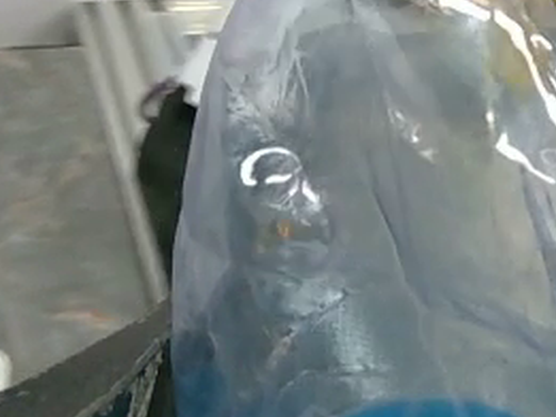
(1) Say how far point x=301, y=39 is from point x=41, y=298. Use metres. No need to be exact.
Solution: 0.54 metres
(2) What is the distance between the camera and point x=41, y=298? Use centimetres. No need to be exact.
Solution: 59 centimetres
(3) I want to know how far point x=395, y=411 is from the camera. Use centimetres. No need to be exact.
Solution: 9 centimetres
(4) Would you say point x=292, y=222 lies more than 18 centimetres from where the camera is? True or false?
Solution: false
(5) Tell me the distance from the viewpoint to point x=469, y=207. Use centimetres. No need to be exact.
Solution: 8 centimetres
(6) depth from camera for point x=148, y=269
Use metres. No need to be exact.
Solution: 0.62 metres
